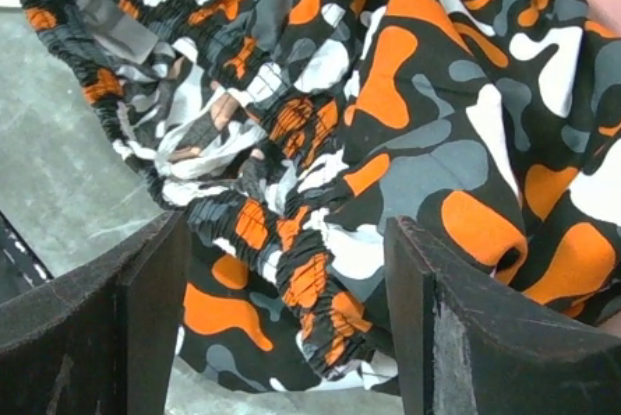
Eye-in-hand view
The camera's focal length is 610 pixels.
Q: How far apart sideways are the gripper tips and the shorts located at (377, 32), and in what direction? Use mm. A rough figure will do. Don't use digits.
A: right thirty-three millimetres
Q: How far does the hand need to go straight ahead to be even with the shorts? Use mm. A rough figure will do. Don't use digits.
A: one hundred sixteen millimetres
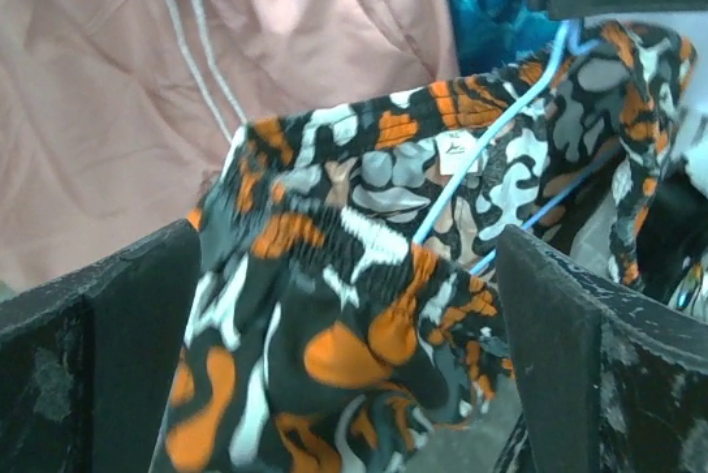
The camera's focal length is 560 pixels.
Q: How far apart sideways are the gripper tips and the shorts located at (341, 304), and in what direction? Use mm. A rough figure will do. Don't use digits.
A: left four millimetres
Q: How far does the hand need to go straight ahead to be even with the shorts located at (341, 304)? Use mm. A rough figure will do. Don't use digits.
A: nine millimetres
